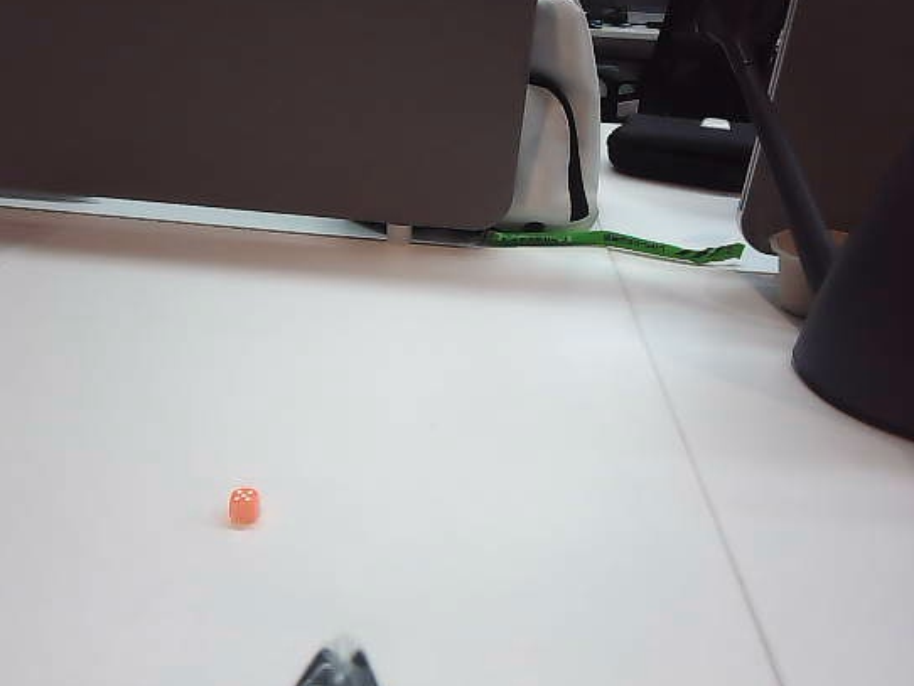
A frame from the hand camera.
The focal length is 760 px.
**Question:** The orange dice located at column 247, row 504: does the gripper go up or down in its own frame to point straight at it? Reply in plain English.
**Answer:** To aim directly at the orange dice located at column 247, row 504, the end effector must shift, in its own frame, down.

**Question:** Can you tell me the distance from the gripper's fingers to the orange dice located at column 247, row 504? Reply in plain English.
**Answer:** From the fingertips, the distance to the orange dice located at column 247, row 504 comes to 26.6 cm.

